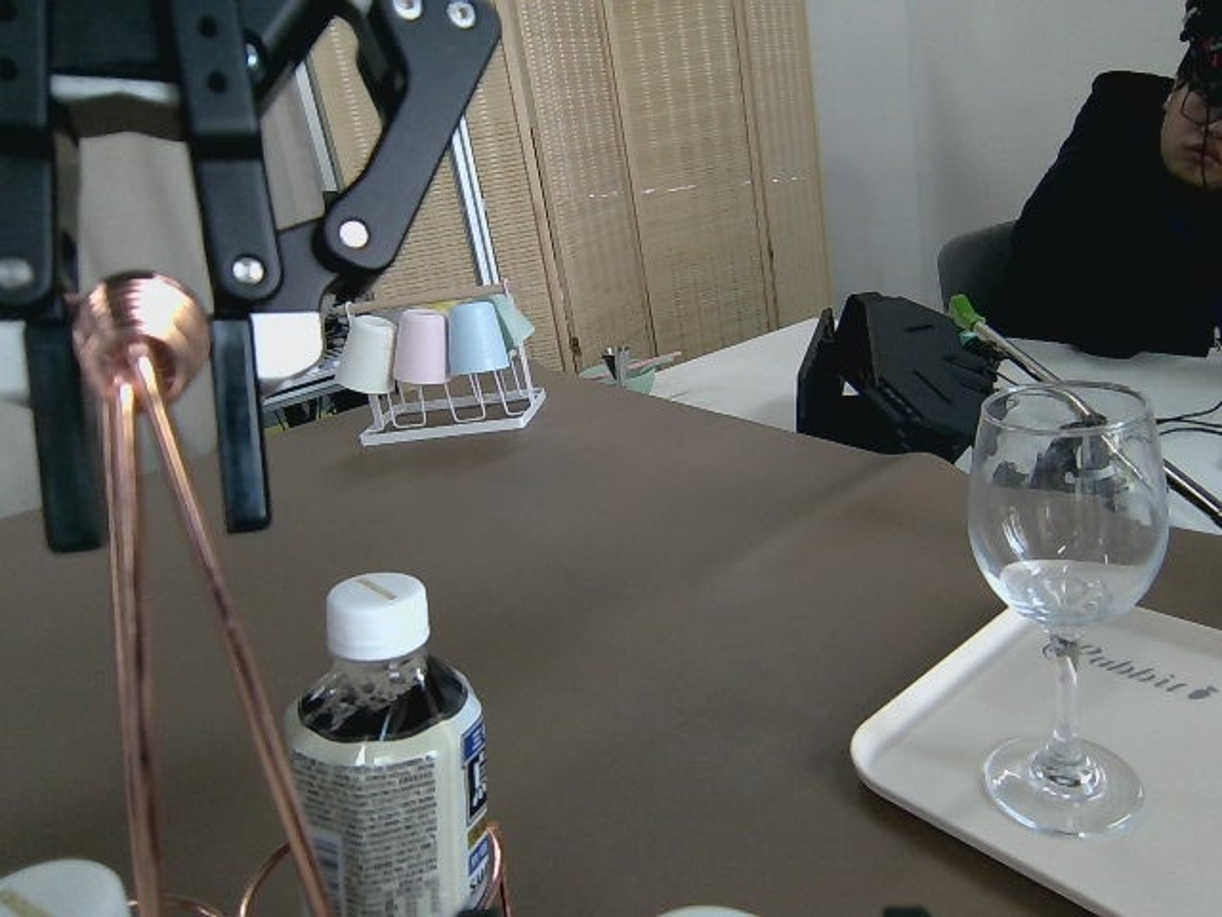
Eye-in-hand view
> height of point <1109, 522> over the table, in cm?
~15.8 centimeters
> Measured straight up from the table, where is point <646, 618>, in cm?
~0.0 centimeters
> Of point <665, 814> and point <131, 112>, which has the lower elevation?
point <665, 814>
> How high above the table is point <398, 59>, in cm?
~35.4 centimeters
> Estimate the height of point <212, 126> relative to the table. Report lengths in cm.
~34.6 centimeters
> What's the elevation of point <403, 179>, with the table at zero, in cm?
~33.1 centimeters
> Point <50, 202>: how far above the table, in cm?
~33.8 centimeters
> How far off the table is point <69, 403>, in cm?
~30.5 centimeters
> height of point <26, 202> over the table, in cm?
~33.9 centimeters
